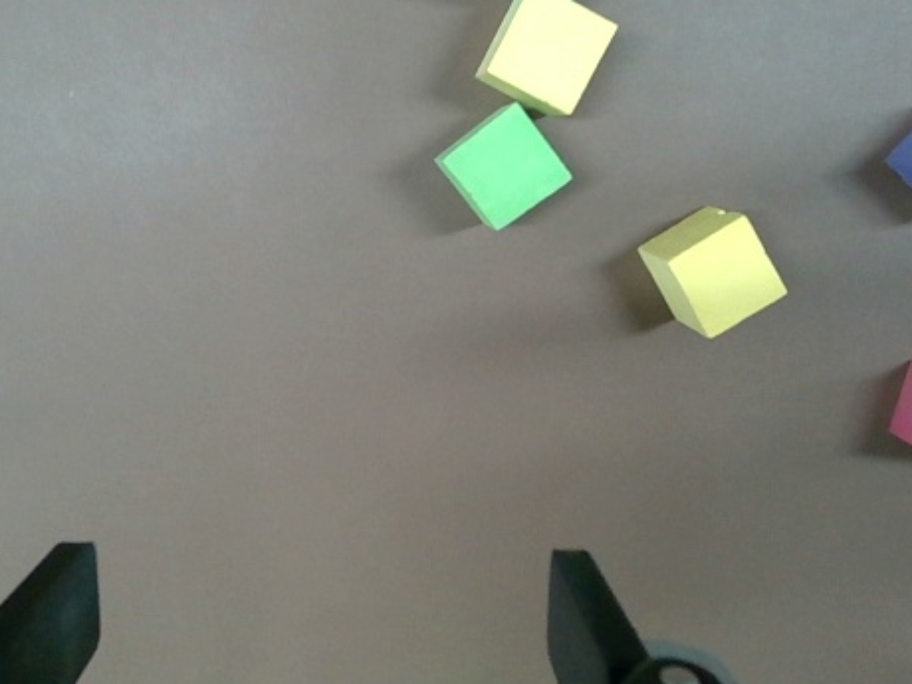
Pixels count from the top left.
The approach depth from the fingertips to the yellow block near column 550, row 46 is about 325 millimeters.
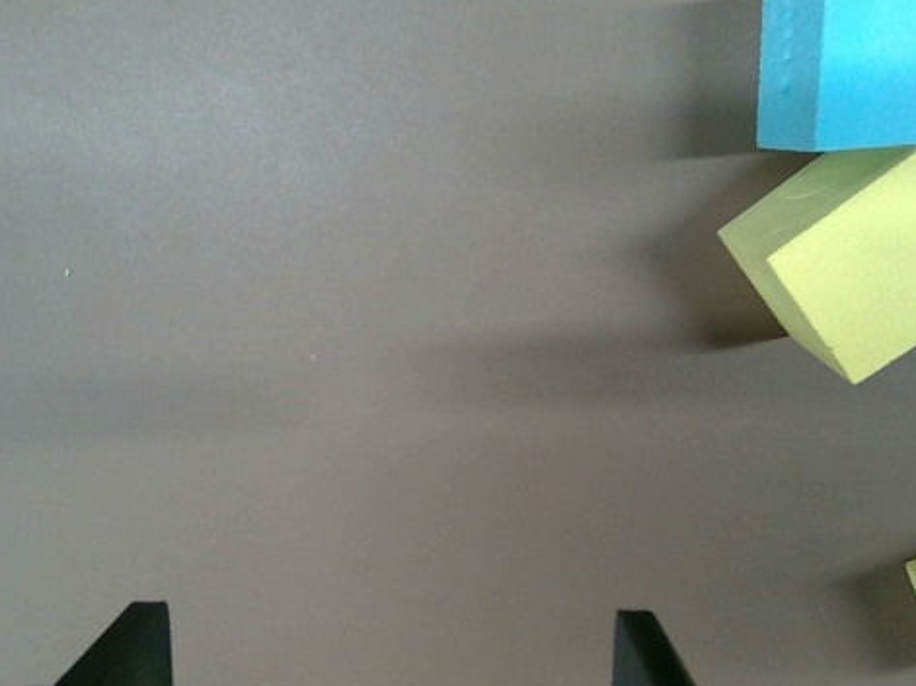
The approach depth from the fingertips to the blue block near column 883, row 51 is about 92 millimeters.
